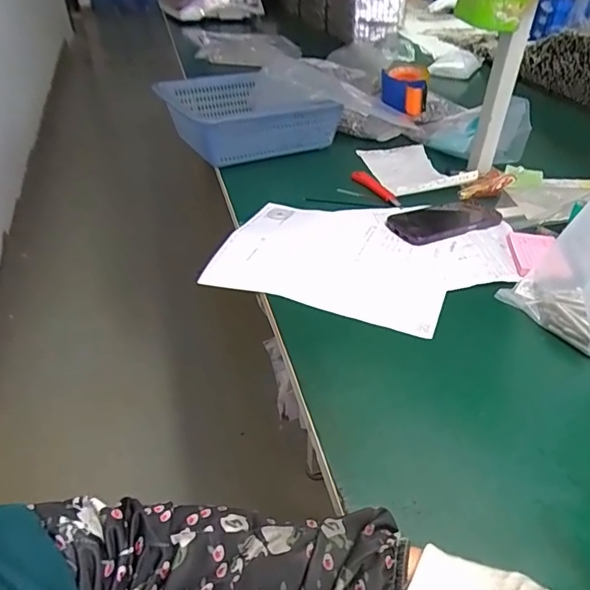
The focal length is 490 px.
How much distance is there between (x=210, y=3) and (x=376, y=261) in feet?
6.260

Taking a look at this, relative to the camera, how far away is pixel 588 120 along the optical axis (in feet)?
4.424

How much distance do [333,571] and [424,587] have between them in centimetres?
5.5

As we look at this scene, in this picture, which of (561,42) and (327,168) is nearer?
(327,168)

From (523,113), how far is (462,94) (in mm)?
770

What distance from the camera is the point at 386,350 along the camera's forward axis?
51.6cm

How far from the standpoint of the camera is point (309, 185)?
99.9 cm

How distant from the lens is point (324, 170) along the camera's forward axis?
992 millimetres

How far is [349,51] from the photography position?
71.31 inches

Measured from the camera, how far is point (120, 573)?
274 millimetres

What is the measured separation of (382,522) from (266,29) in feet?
7.693

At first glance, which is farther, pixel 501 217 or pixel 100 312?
pixel 100 312

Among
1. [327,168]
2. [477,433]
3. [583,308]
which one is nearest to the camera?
[477,433]

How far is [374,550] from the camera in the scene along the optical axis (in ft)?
0.922

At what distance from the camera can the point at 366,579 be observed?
270mm

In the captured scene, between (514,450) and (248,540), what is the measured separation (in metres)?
0.254

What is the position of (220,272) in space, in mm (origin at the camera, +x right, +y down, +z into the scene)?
(-90, -27, 629)

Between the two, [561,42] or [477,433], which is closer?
[477,433]

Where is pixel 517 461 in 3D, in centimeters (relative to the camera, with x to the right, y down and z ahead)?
(19.6, 14.6, 40.4)

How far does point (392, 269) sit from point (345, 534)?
39.0 centimetres

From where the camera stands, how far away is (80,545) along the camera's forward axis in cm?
26.7

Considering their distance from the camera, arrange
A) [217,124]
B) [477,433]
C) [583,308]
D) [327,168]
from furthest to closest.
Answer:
1. [327,168]
2. [217,124]
3. [583,308]
4. [477,433]

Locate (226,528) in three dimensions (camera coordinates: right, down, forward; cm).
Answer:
(-4.2, 14.8, 30.6)
